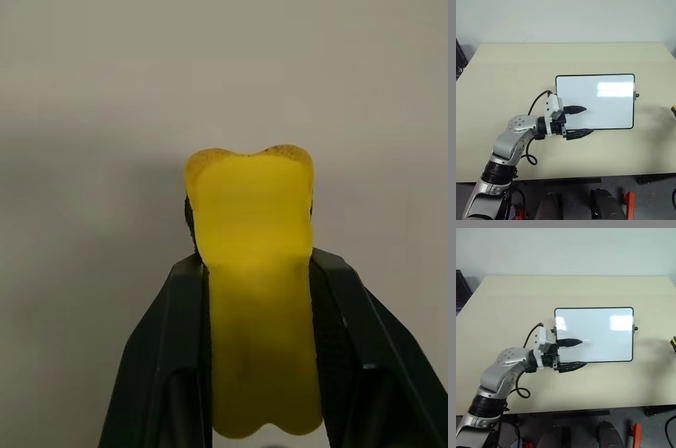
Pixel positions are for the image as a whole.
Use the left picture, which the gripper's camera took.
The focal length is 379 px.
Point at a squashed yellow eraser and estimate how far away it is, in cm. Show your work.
Pixel: (255, 298)
Endpoints: (248, 154), (261, 425)
Span in the image = sqrt((261 - 248)**2 + (425 - 154)**2) = 271 px
True span ~ 6.0 cm
Distance = focal length * true span / span in the image = 379 * 6.0 / 271 = 8.4 cm
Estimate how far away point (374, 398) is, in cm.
6.2
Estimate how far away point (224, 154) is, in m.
0.093
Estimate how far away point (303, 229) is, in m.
0.088
